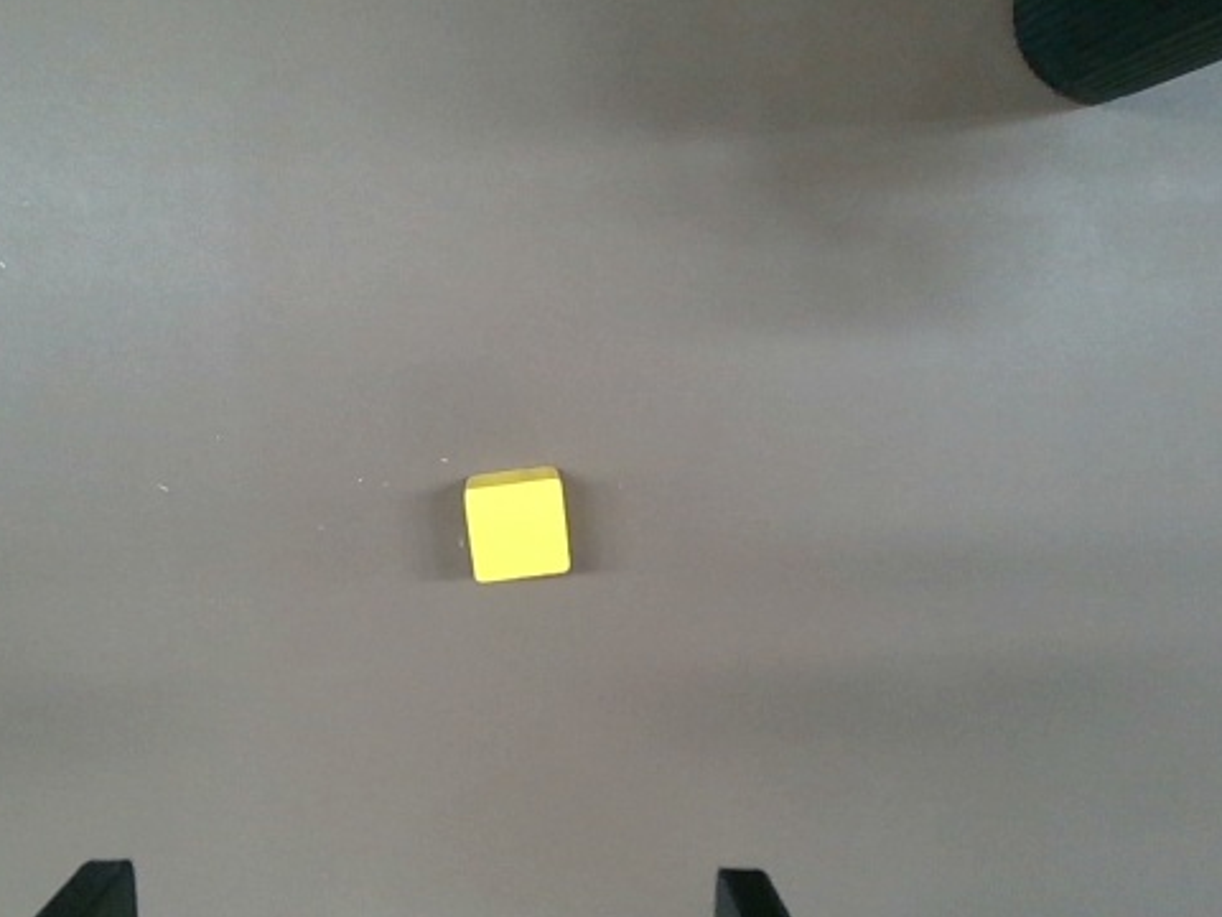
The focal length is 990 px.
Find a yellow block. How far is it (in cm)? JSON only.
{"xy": [512, 505], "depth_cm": 48.1}
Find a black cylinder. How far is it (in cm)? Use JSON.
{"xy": [1131, 6], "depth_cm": 38.9}
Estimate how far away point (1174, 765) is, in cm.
56.4
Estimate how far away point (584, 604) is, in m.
0.55
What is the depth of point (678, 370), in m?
0.52
